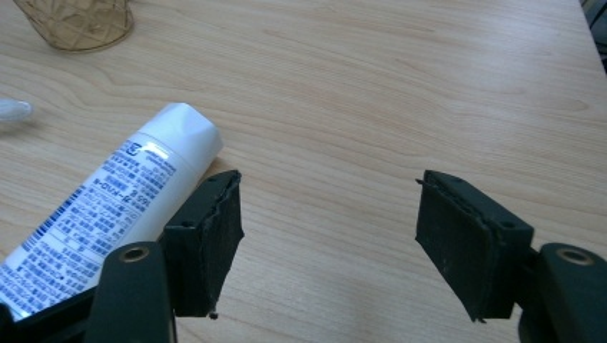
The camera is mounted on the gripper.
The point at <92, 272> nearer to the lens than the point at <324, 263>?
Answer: Yes
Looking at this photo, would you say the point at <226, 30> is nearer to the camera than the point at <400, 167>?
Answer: No
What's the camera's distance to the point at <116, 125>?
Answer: It's about 20.0 centimeters away.
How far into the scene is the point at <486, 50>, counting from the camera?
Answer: Roughly 26.1 centimeters.
